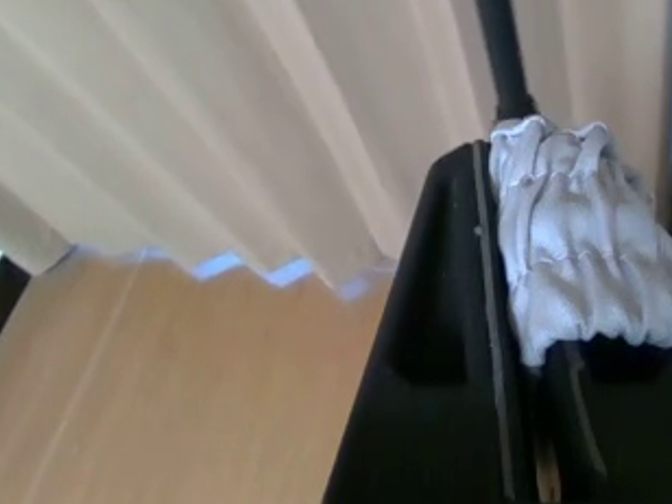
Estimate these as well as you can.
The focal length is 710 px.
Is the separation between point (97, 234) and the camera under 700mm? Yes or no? no
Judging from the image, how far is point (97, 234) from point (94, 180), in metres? 0.32m
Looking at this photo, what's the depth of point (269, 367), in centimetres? 136cm
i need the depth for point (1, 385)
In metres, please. 1.59m
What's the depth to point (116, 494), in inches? 54in
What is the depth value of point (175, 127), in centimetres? 98cm
